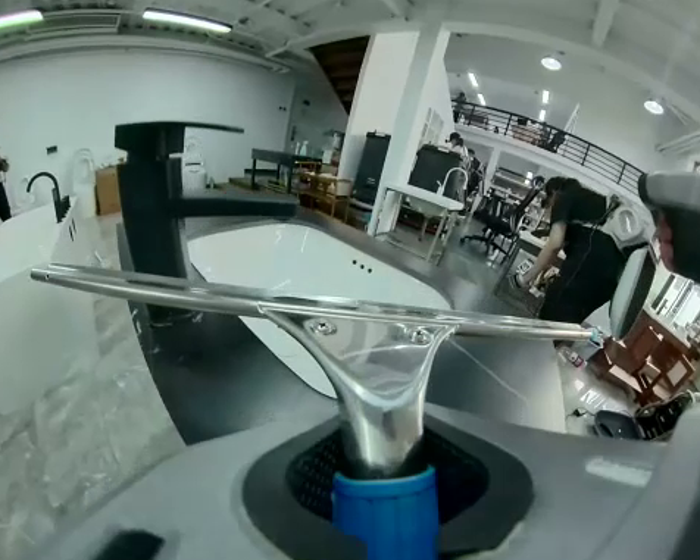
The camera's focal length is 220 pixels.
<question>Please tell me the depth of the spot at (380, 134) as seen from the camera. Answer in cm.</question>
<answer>About 254.4 cm.</answer>
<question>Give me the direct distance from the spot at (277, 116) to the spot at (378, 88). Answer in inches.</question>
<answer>About 113.0 in.</answer>
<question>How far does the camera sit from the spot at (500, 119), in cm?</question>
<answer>About 540.2 cm.</answer>
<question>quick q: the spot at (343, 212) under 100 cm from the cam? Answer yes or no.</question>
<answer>No.</answer>
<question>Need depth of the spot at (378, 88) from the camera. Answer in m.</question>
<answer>About 2.478 m.</answer>
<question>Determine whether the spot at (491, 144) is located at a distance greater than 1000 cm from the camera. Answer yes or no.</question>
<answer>No.</answer>
